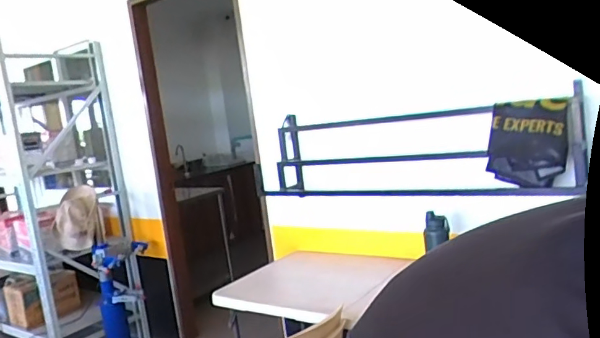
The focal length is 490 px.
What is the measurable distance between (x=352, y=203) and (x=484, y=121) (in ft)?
1.89

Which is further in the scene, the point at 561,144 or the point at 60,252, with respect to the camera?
the point at 60,252

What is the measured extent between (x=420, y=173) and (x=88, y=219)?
5.715 feet

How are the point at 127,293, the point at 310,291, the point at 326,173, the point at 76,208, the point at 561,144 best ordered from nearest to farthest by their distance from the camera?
the point at 561,144 < the point at 310,291 < the point at 326,173 < the point at 76,208 < the point at 127,293

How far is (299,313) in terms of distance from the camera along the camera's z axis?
5.240ft

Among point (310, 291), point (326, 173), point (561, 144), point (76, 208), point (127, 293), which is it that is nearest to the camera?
point (561, 144)

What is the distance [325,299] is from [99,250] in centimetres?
149.8

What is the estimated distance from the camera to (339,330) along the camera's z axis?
53.74 inches

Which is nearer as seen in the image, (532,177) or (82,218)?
(532,177)

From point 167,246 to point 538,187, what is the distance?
80.59 inches

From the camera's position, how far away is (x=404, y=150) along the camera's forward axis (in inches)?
67.43

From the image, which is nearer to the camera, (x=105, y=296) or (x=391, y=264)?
(x=391, y=264)

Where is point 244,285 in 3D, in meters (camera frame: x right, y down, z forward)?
(-0.211, 0.443, 1.857)

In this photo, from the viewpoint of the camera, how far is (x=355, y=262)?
199.4 cm

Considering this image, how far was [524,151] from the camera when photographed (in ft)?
5.06

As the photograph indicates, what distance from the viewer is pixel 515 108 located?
156.8cm

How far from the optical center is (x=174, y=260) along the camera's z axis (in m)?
2.85

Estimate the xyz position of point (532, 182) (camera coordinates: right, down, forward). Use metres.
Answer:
(0.755, 0.043, 1.577)

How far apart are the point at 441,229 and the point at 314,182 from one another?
539mm

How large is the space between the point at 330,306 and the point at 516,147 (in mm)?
790

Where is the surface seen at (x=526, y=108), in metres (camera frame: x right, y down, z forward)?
(0.740, -0.199, 1.587)

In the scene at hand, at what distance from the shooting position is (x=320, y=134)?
195.5cm

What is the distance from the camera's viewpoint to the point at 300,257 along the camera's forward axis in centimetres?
211.2
